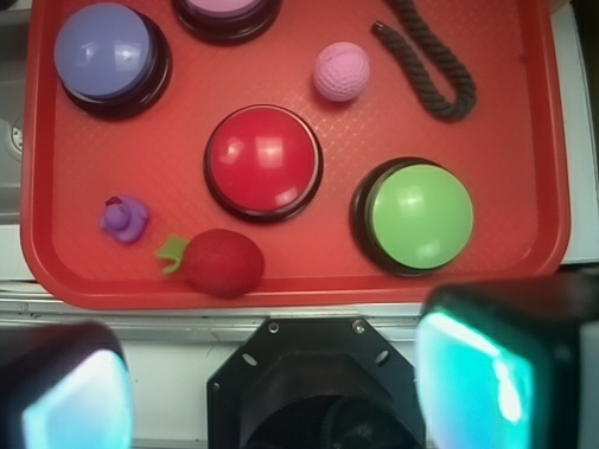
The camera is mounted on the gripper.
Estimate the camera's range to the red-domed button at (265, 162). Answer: 0.262 metres.
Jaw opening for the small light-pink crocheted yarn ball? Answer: 0.039 metres.
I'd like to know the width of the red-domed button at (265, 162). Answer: 0.080 metres.
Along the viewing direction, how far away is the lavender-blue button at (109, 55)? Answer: 0.269 metres.
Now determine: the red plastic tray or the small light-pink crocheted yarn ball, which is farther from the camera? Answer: The red plastic tray.
